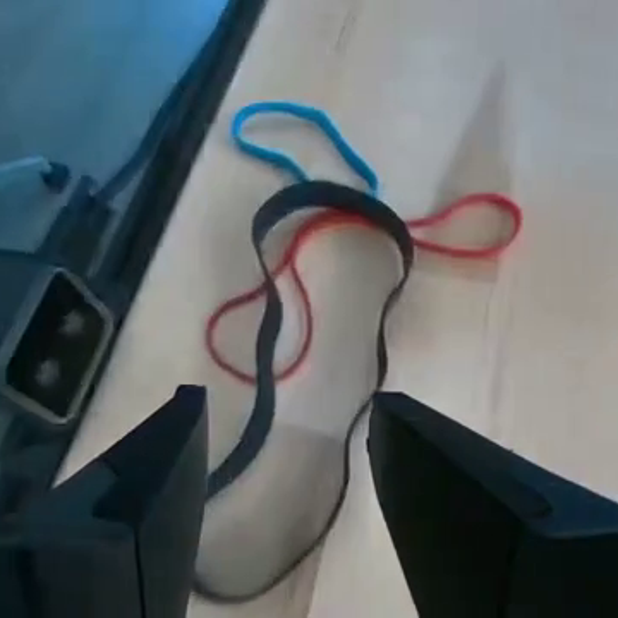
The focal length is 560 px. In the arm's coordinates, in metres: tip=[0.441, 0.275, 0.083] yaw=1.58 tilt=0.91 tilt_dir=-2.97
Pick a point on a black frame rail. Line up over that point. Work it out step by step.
Black frame rail: at (172, 155)
Where the gripper would land: (327, 494)
Gap right in the picture ≈ -0.058 m
Gap up in the picture ≈ 0.150 m
Picture right, in the arm's axes = (cos(yaw), sin(yaw)) = (cos(1.58), sin(1.58)) = (-0.009, 1.000)
Picture up, in the arm's axes = (-sin(yaw), cos(yaw)) = (-1.000, -0.009)
Move = gap right * picture right + gap up * picture up = -0.058 * (-0.009, 1.000) + 0.150 * (-1.000, -0.009) = (-0.149, -0.059) m
Goal = tip + move = (0.441, 0.275) + (-0.149, -0.059) = (0.292, 0.216) m
Distance to move = sqrt((-0.149)^2 + (-0.059)^2) = 0.160 m
Lined up before moving (within 0.02 m)? 0.160 >= 0.02, so no
